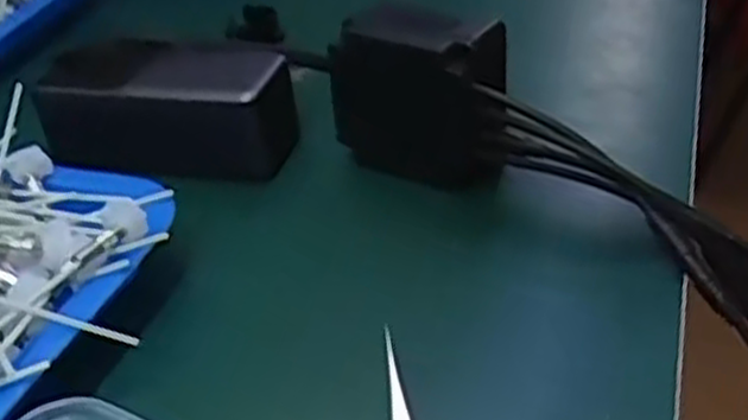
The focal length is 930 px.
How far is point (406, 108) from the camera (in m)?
0.450
